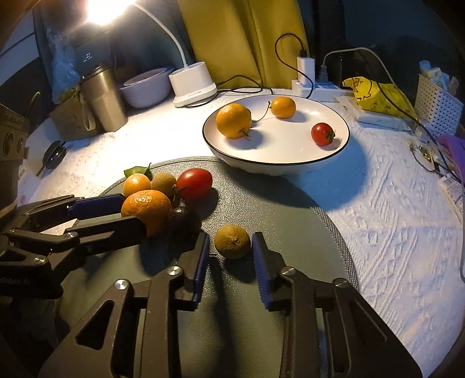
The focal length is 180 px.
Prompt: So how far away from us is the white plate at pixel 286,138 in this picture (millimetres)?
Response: 206 mm

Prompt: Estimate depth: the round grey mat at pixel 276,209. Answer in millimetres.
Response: 146 mm

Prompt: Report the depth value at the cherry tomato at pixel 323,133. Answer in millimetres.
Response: 169 mm

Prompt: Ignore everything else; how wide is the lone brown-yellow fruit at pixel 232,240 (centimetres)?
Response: 2.4 cm

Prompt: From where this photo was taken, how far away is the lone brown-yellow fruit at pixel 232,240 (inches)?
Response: 4.4 in

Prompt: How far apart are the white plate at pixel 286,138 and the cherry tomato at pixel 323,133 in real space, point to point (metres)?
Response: 0.049 m

